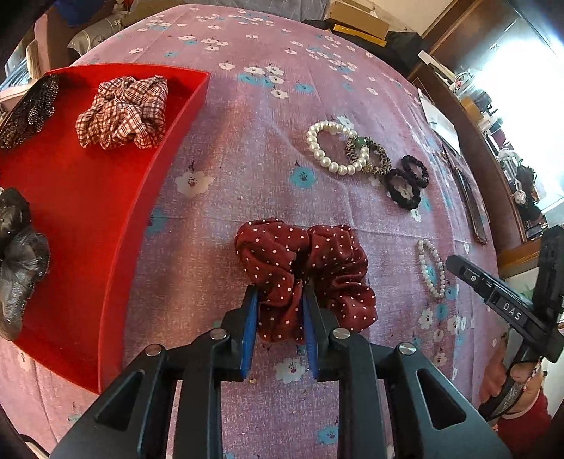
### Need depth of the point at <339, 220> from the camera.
0.174 meters.

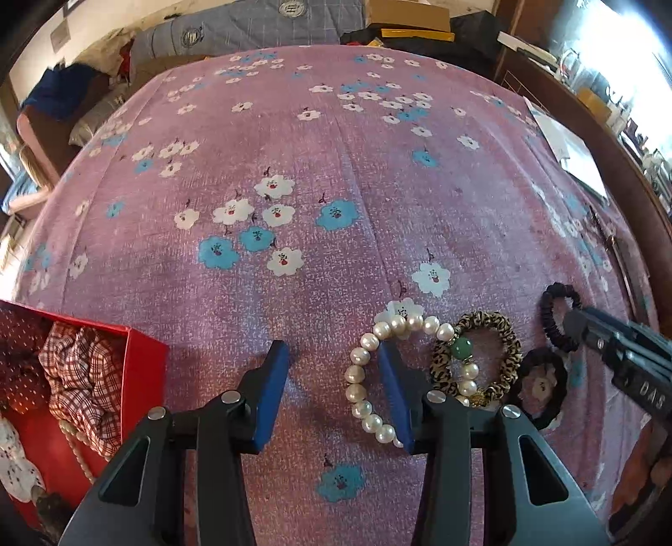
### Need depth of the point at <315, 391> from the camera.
0.117 meters.

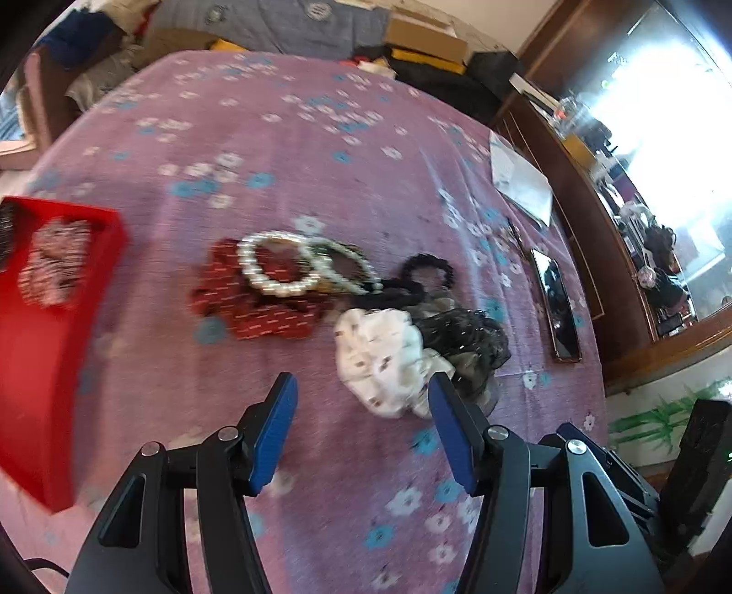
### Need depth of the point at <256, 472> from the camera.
0.064 meters.

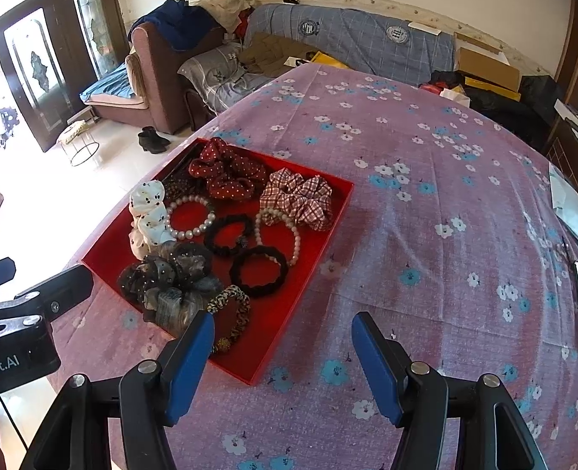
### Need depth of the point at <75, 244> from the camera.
1.227 meters.

